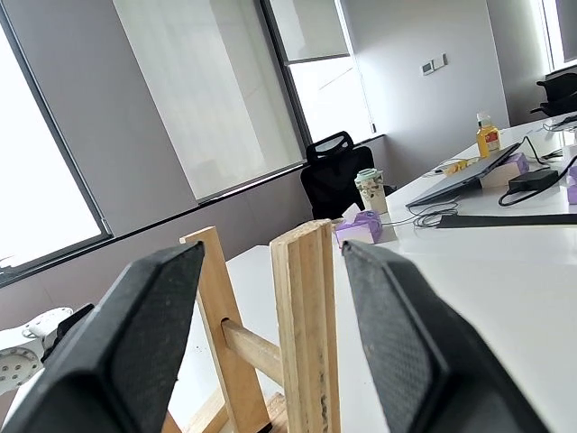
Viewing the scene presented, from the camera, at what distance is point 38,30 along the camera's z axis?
125.5cm

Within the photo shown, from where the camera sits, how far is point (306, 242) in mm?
150

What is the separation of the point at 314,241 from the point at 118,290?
10.4cm

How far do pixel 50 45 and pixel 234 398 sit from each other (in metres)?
1.799

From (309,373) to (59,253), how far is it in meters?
1.612

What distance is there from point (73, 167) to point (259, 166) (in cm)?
109.5

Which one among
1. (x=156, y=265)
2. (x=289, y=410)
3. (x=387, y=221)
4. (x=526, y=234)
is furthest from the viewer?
(x=387, y=221)

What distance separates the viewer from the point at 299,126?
7.207 ft

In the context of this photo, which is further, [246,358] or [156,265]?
[246,358]

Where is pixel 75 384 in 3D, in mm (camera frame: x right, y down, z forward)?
(-38, 28, 51)

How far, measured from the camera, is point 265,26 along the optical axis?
6.816 feet

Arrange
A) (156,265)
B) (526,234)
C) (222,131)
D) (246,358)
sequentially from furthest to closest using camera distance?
(222,131), (526,234), (246,358), (156,265)

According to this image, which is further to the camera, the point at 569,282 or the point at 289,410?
the point at 569,282

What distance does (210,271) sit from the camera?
272mm

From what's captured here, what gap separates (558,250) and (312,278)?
494 millimetres

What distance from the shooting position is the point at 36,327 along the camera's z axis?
0.335 metres

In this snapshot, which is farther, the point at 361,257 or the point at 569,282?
the point at 569,282

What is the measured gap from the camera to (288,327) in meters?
0.160

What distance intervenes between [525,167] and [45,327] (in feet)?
3.657

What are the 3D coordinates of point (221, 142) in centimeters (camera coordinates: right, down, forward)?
(-39.7, -61.4, 185.7)

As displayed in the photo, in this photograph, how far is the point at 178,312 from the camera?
83 mm

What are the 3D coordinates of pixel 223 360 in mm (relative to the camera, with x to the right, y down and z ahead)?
(-55, 125, 269)

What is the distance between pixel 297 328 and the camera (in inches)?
6.24
